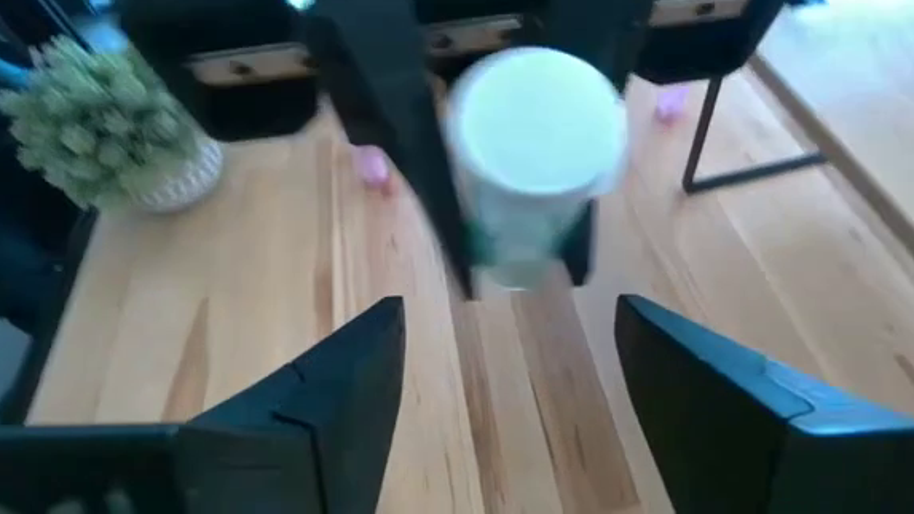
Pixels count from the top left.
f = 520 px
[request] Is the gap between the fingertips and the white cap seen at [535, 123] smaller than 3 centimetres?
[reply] No
